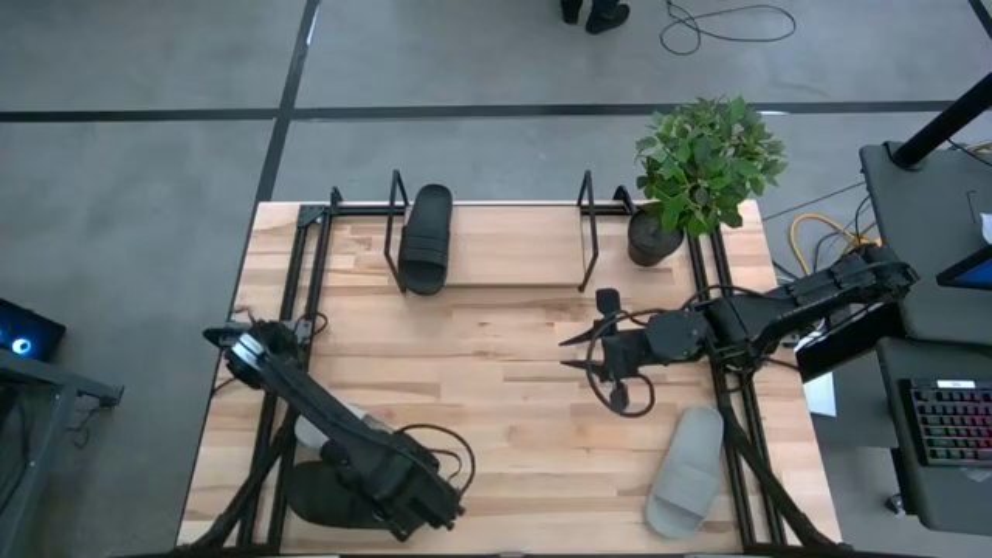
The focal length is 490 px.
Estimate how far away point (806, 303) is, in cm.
67.0
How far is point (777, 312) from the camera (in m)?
0.68
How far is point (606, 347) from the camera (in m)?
0.69
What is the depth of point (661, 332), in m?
0.64
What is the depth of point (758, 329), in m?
0.67
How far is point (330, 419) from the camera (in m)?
0.60
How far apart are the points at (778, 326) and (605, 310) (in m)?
0.34
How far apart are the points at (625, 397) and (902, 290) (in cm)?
40.9
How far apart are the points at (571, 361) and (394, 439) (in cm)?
30.6
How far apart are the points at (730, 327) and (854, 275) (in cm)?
17.8
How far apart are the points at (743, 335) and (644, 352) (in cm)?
13.3
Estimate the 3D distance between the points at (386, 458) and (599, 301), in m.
0.37
